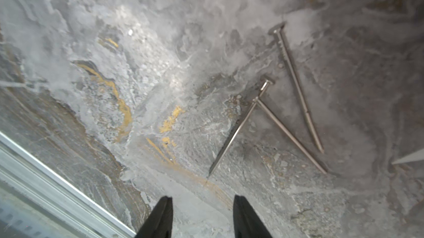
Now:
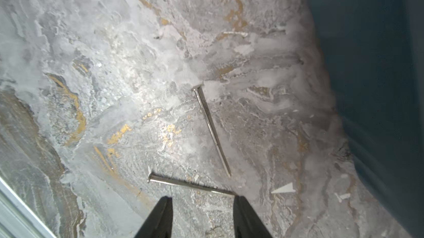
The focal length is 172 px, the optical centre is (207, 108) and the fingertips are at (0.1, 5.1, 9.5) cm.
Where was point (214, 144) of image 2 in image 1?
[301, 110]
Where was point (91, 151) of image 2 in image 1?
[144, 143]
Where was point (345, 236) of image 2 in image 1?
out of view
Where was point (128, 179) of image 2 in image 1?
[191, 169]
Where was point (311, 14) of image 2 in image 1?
out of view
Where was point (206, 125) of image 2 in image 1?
[291, 84]
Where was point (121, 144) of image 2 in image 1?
[177, 131]
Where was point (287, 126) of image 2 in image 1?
out of view
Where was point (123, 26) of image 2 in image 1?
out of view
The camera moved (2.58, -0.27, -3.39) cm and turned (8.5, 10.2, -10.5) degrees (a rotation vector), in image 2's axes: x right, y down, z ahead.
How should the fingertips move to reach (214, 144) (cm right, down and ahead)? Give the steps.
Same point in image 1: (301, 110)
Lens distortion: small
Corrected for the turn = (301, 110) rotated by (-8.5, -10.2, 10.5) degrees = (262, 148)
Parallax in x = 262 − 214 = 48 px
Pixels from centre = 262 − 207 = 55 px
Depth = (focal length × move right − pixels from centre × move ahead) ÷ parallax = (172 × 2.58 − 55 × (-3.39)) ÷ 48 = (443.76 − (-186.45)) ÷ 48 = 630.21 ÷ 48 = 13.1 cm
Right of the camera ≈ 0.5 cm
Down from the camera ≈ 2.5 cm
Offset = (right, down, depth) − fingertips = (0.5, 2.5, 13.1) − (0.1, 5.1, 9.5) = (0.4, -2.6, 3.6) cm
Would closing now pinch that exact spot? no
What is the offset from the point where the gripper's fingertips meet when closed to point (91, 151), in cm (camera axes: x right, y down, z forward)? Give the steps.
Same point in image 1: (144, 143)
Lens distortion: small
Corrected for the turn = (144, 143) rotated by (-8.5, -10.2, 10.5) degrees = (94, 158)
Parallax in y = 158 − 151 = 7 px, too small to triangulate
Depth ≈ 13.5 cm
Right of the camera ≈ -9.1 cm
Down from the camera ≈ 3.1 cm
Offset = (right, down, depth) − fingertips = (-9.1, 3.1, 13.5) − (0.1, 5.1, 9.5) = (-9.2, -2.0, 4.0) cm
Would closing now pinch that exact spot? no
